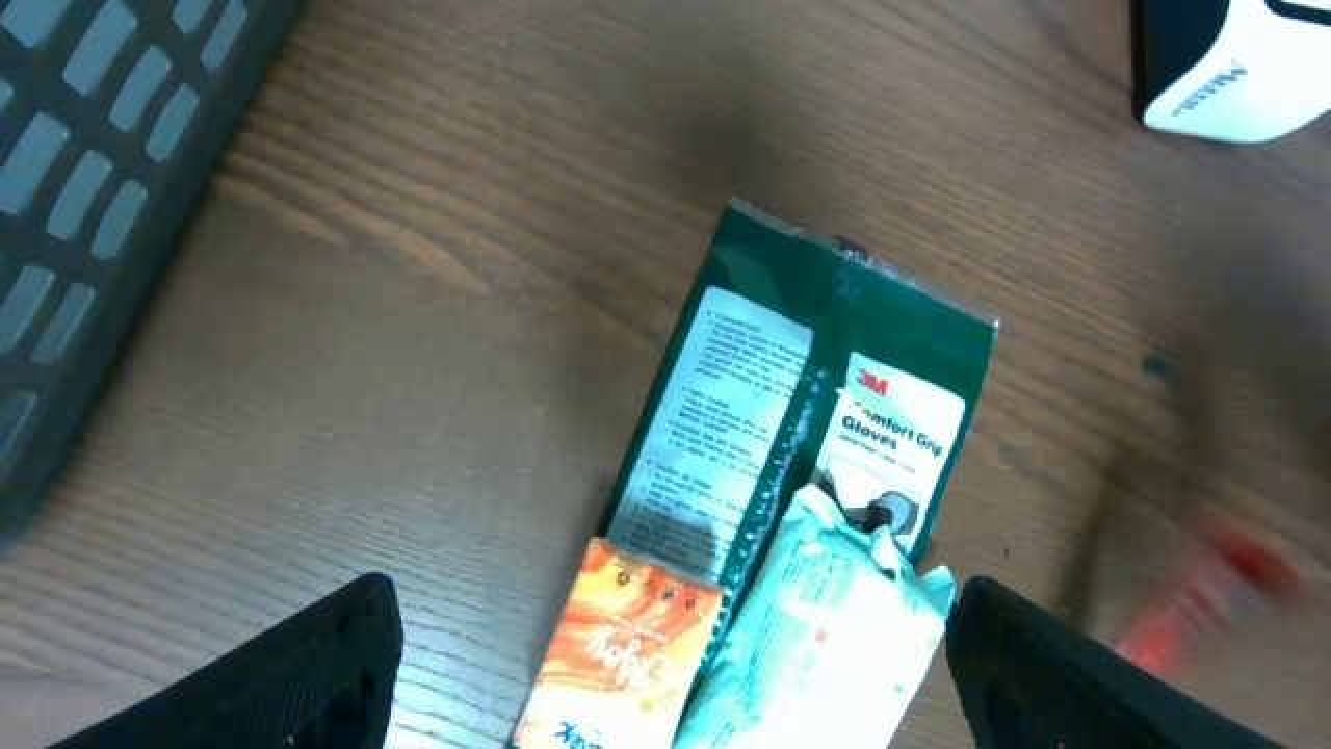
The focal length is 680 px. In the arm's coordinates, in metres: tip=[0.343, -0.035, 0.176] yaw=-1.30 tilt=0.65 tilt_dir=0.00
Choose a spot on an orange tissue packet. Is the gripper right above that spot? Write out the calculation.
Orange tissue packet: at (620, 662)
Spot straight below the gripper: (578, 532)
Offset right in the image ~ 0.013 m
Offset up in the image ~ -0.042 m
Image right, in the arm's axes = (cos(yaw), sin(yaw)) = (cos(-1.30), sin(-1.30)) = (0.267, -0.964)
Image up, in the arm's axes = (-sin(yaw), cos(yaw)) = (0.964, 0.267)
Move = offset right * image right + offset up * image up = 0.013 * (0.267, -0.964) + (-0.042) * (0.964, 0.267) = (-0.037, -0.024) m
Goal = tip + move = (0.343, -0.035) + (-0.037, -0.024) = (0.306, -0.059) m
Length of the move = sqrt((-0.037)**2 + (-0.024)**2) = 0.044 m
Lined up (within 0.02 m)? 0.044 >= 0.02, so no
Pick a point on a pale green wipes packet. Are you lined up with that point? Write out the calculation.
Pale green wipes packet: at (834, 637)
Spot straight below the gripper: (578, 532)
Offset right in the image ~ 0.092 m
Offset up in the image ~ -0.037 m
Image right, in the arm's axes = (cos(yaw), sin(yaw)) = (cos(-1.30), sin(-1.30)) = (0.267, -0.964)
Image up, in the arm's axes = (-sin(yaw), cos(yaw)) = (0.964, 0.267)
Move = offset right * image right + offset up * image up = 0.092 * (0.267, -0.964) + (-0.037) * (0.964, 0.267) = (-0.011, -0.099) m
Goal = tip + move = (0.343, -0.035) + (-0.011, -0.099) = (0.332, -0.134) m
Length of the move = sqrt((-0.011)**2 + (-0.099)**2) = 0.100 m
Lined up (within 0.02 m)? 0.100 >= 0.02, so no
